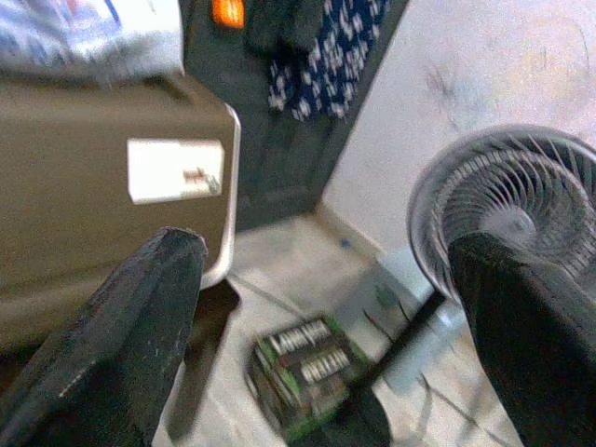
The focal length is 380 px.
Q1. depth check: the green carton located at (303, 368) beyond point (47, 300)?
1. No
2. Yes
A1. 2

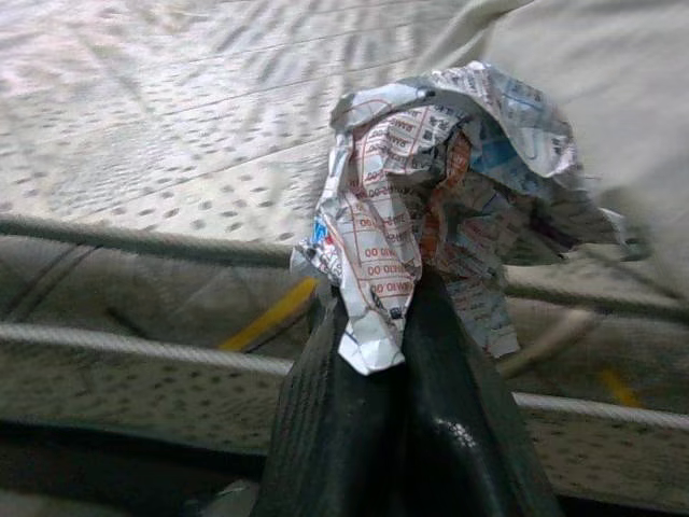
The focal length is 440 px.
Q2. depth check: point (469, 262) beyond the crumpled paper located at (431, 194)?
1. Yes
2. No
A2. 1

